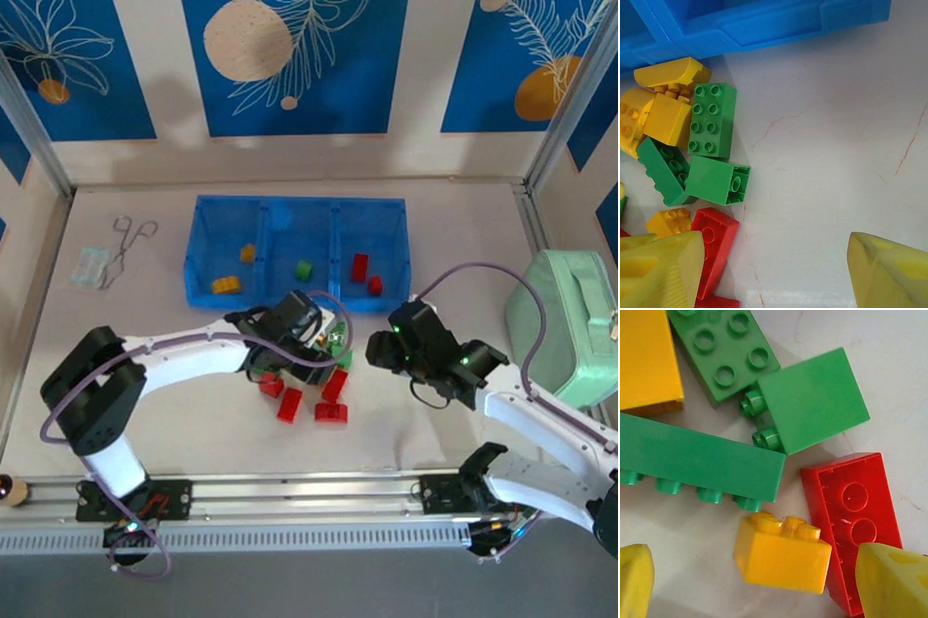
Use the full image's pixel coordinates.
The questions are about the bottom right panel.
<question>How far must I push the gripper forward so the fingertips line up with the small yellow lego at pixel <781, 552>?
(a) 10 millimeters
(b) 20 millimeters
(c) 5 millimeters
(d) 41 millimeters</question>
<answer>b</answer>
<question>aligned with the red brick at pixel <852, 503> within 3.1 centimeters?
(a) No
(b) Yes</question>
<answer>a</answer>
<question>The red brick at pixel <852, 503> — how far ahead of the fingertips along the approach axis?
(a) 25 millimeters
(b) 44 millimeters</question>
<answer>b</answer>
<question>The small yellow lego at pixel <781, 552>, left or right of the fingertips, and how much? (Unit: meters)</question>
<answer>right 0.011 meters</answer>
